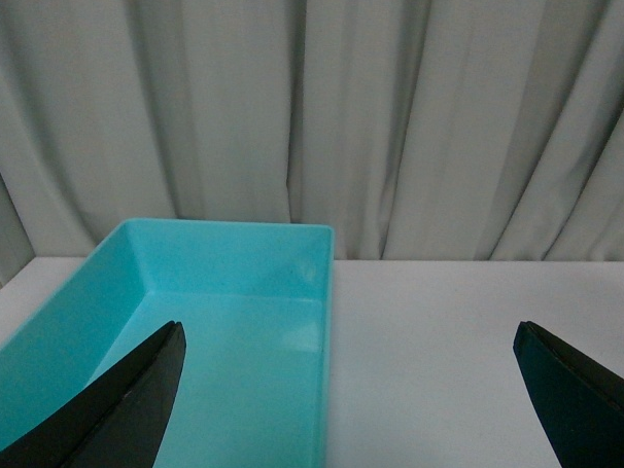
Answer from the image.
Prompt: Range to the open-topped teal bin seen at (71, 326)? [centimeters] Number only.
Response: 36.8

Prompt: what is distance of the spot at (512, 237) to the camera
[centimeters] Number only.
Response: 54.6

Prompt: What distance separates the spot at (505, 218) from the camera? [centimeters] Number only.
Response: 53.6

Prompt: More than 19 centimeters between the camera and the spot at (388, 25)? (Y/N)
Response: Y

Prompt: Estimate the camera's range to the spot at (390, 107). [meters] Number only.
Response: 0.454

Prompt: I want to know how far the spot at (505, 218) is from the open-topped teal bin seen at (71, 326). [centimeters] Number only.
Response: 51.0

